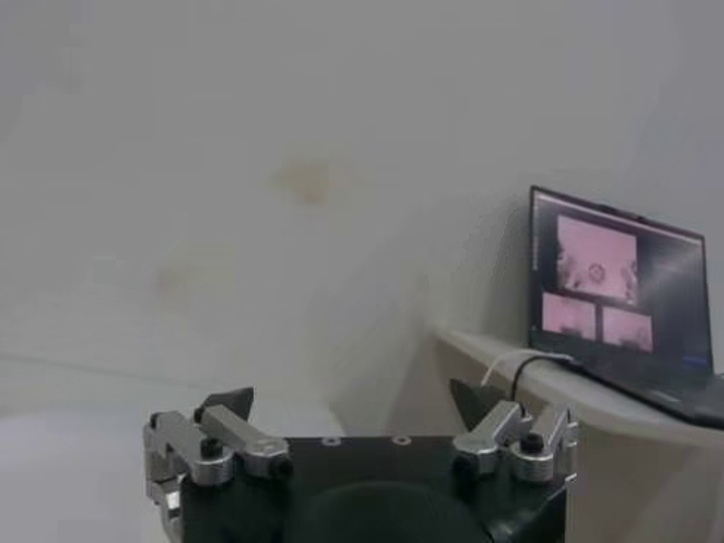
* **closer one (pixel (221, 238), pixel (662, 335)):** pixel (221, 238)
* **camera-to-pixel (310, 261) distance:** 71 centimeters
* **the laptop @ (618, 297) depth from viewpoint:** 79 centimeters
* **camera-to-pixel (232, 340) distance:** 69 centimeters
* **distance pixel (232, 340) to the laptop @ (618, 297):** 60 centimeters
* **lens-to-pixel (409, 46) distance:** 71 centimeters
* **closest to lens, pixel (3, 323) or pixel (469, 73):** pixel (3, 323)
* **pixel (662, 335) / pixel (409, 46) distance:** 60 centimeters
